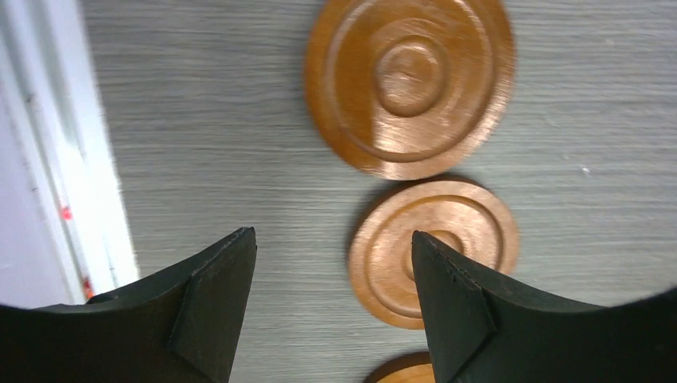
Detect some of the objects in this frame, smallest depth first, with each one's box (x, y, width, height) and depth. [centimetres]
white plastic frame: [0, 0, 139, 303]; 17.5 cm
round brown wooden coaster: [305, 0, 210, 180]; 18.1 cm
round brown wooden coaster: [348, 180, 172, 149]; 20.9 cm

